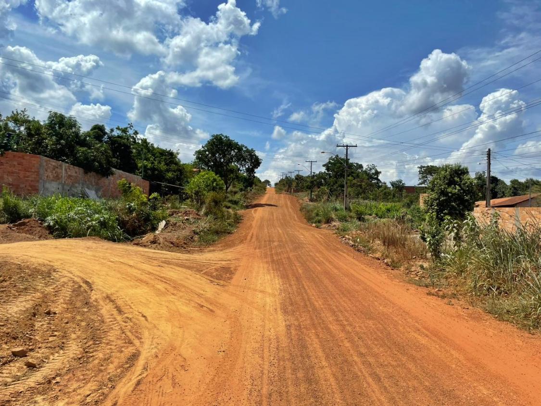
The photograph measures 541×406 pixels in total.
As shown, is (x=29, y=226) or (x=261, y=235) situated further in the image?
(x=261, y=235)

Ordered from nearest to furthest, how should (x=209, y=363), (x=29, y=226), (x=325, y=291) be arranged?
(x=209, y=363), (x=325, y=291), (x=29, y=226)

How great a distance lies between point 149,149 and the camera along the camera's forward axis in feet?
106

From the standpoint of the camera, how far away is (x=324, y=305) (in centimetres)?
593

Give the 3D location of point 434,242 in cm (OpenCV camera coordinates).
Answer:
(484, 115, 888)

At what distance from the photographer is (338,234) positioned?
16531 mm

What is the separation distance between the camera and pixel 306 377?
3.48 metres

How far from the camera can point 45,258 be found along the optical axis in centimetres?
650

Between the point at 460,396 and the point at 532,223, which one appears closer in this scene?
the point at 460,396

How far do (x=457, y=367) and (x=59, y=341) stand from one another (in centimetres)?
506

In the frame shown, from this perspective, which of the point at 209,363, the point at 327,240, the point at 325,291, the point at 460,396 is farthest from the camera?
the point at 327,240

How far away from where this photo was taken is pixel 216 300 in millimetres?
5984

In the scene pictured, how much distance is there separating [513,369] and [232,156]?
35.6 meters

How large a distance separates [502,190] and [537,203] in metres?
29.8

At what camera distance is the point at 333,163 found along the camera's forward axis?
59.8 m

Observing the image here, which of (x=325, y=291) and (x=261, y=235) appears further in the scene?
(x=261, y=235)

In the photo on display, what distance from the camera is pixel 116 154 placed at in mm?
28500

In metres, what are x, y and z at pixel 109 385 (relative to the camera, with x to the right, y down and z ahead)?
(-1.70, 1.93, 3.19)

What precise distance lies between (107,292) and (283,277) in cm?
418

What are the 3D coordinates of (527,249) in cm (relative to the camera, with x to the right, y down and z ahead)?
(541, 99, 636)

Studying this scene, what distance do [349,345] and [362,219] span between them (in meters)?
21.3

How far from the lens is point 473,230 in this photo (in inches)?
308

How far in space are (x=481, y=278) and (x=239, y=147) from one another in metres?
33.2
